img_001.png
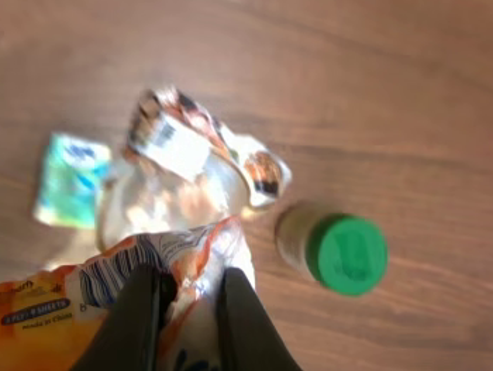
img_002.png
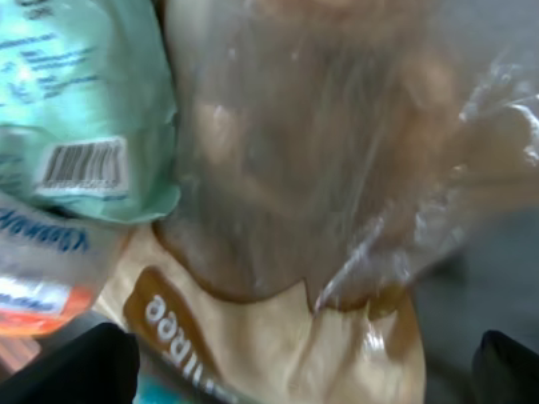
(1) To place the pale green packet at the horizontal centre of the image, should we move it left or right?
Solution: right
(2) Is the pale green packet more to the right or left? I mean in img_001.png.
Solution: left
